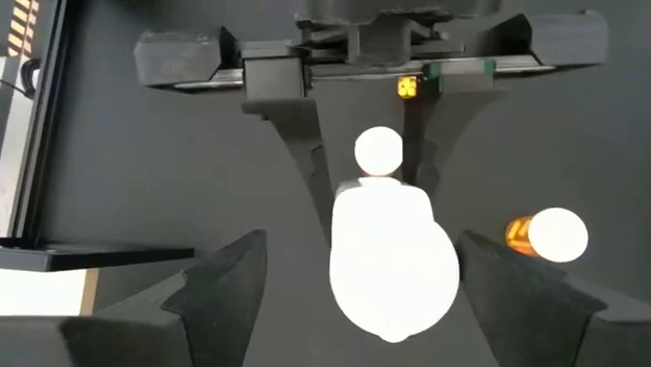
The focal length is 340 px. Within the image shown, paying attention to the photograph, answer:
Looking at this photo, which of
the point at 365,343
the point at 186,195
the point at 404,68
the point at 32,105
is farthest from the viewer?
the point at 32,105

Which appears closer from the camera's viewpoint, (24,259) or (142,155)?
(24,259)

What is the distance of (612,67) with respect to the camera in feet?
1.178

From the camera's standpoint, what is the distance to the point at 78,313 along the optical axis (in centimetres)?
23.4

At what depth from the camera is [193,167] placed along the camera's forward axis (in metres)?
0.401

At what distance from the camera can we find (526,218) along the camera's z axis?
32.9cm

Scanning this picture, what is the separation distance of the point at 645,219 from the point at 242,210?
1.377 ft

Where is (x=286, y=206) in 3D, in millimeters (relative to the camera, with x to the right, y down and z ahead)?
(-43, 26, 379)

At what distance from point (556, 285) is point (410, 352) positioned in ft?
1.021

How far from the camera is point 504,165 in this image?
1.170 ft

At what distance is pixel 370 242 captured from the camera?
9.7 cm

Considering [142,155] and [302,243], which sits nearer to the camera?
[302,243]

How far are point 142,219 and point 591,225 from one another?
0.491 metres

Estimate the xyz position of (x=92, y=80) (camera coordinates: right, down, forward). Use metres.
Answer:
(-0.302, -0.133, 0.438)

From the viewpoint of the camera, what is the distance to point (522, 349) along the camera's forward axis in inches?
2.92

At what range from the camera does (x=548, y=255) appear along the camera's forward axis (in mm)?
279

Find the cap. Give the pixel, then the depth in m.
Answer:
(394,262), 0.095 m

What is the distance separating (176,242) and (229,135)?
0.138m
